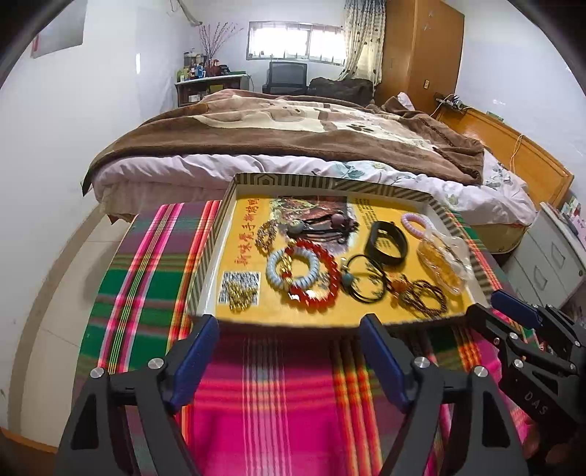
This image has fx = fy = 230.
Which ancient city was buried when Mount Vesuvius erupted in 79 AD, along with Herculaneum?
Pompeii

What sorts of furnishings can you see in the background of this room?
A bed, a curtain, a window and cabinets

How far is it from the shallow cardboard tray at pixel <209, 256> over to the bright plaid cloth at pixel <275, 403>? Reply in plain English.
Taking depth into account, the shallow cardboard tray at pixel <209, 256> and the bright plaid cloth at pixel <275, 403> are 14.7 cm apart.

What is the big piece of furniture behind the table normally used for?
It is a bed, used for sleeping and resting.

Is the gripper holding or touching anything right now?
No, the black gripper parts in view don't appear to be holding anything.

